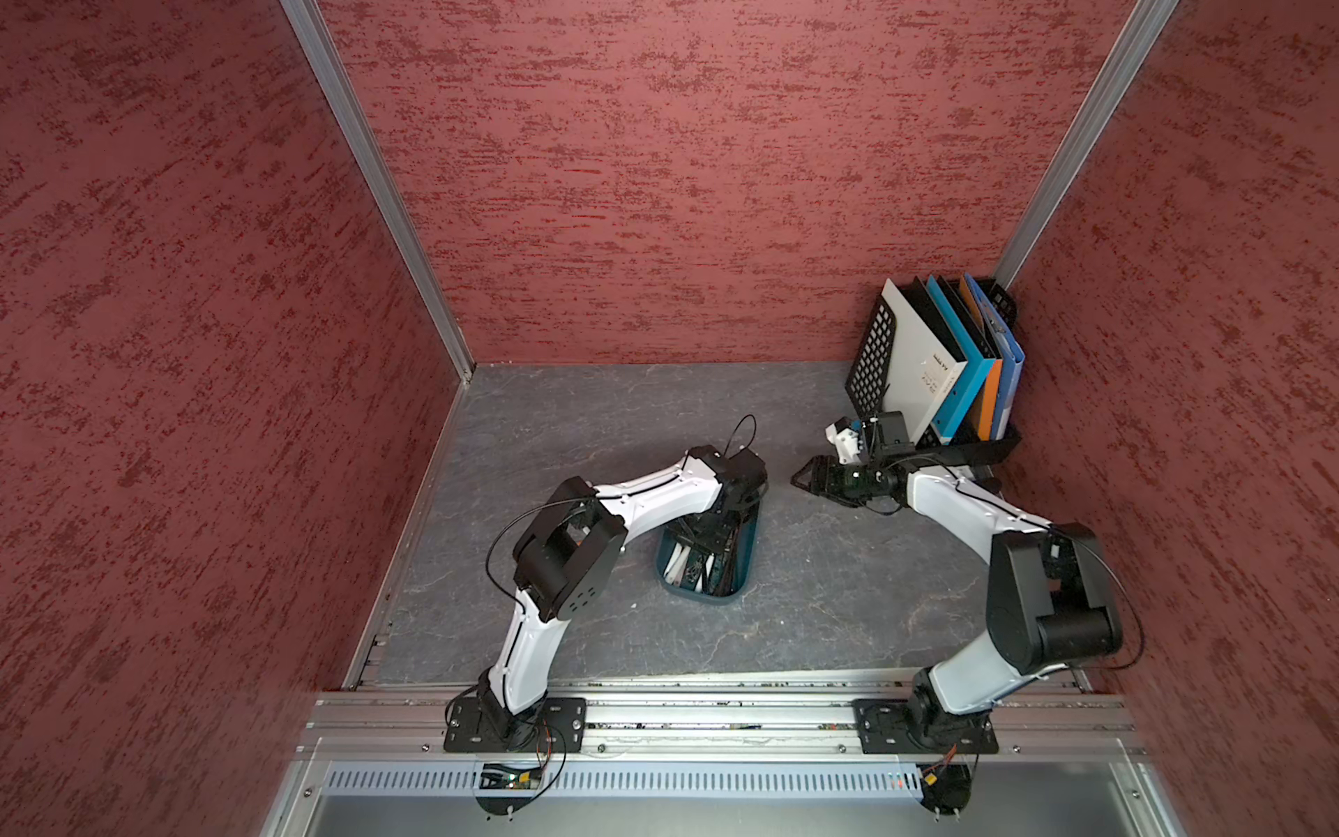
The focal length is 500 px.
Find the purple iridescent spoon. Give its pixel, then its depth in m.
(743, 512), 0.936 m
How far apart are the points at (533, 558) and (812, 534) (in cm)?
59.0
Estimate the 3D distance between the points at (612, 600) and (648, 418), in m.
0.415
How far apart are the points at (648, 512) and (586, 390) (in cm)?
66.7
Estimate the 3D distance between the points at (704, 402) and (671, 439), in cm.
13.2
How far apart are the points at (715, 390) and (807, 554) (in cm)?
43.6
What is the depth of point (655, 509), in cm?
57.7
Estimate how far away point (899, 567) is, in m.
0.927
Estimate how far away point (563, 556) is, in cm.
53.8
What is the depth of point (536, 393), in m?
1.181
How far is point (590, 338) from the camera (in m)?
1.205
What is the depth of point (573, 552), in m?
0.547
